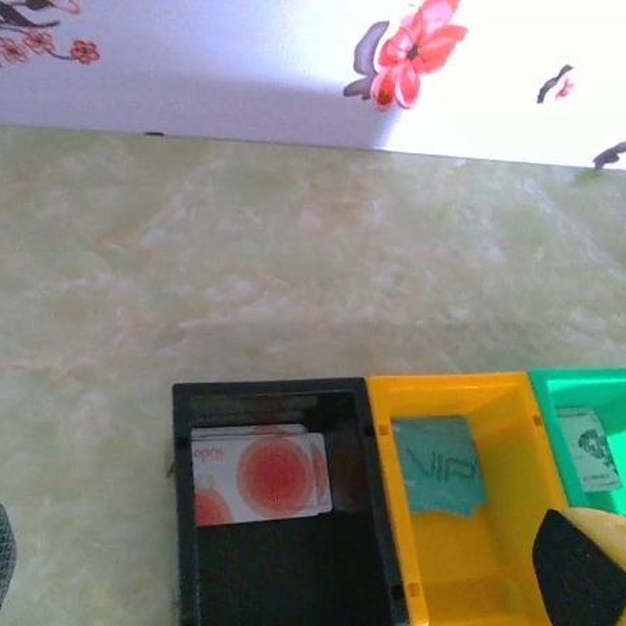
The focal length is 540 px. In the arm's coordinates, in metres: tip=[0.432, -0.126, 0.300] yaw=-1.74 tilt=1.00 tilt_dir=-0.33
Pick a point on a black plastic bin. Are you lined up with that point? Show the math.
Black plastic bin: at (290, 590)
Spot straight below the gripper: (180, 567)
Offset right in the picture ≈ 0.077 m
Offset up in the picture ≈ -0.008 m
Picture right, in the arm's axes = (cos(yaw), sin(yaw)) = (cos(-1.74), sin(-1.74)) = (-0.168, -0.986)
Picture up, in the arm's axes = (-sin(yaw), cos(yaw)) = (0.986, -0.168)
Move = offset right · picture right + offset up · picture up = 0.077 · (-0.168, -0.986) + (-0.008) · (0.986, -0.168) = (-0.021, -0.075) m
New position = tip + move = (0.432, -0.126) + (-0.021, -0.075) = (0.411, -0.201) m
Length of the move = √((-0.021)² + (-0.075)²) = 0.078 m
Lined up (within 0.02 m)? 0.078 ≥ 0.02, so no
